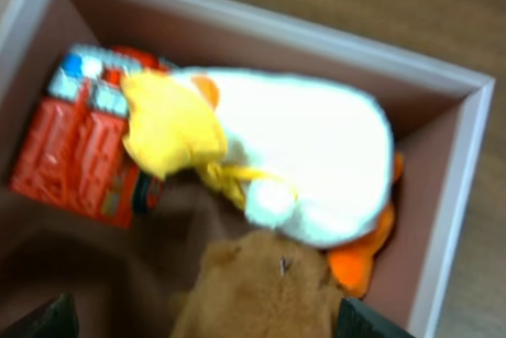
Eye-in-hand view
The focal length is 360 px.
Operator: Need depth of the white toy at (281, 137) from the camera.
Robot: ~150 millimeters
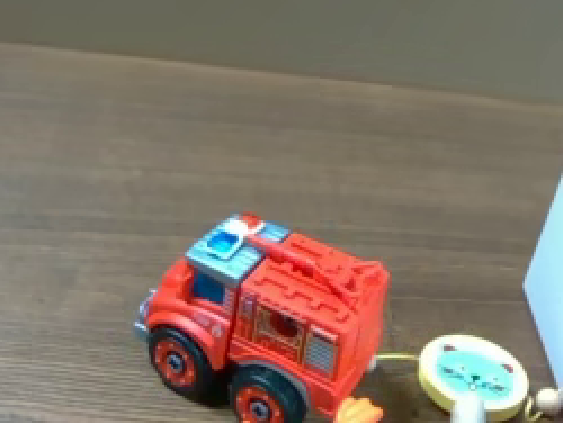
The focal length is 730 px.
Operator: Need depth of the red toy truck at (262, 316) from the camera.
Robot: ~285 millimeters
